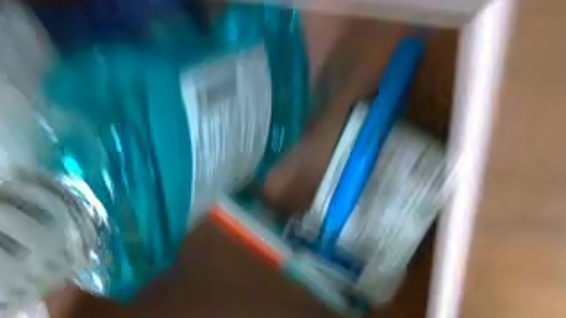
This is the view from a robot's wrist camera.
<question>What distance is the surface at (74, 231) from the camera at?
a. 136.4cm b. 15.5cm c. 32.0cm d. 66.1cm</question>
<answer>b</answer>
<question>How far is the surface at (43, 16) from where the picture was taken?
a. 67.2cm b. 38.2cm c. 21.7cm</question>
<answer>c</answer>
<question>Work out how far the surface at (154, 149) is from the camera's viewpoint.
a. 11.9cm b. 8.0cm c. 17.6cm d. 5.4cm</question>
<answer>c</answer>
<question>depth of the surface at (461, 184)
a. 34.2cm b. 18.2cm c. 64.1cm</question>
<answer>b</answer>
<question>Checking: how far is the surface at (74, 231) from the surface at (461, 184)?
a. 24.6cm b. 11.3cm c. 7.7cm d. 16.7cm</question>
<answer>b</answer>
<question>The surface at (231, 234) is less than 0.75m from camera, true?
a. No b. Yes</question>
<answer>b</answer>
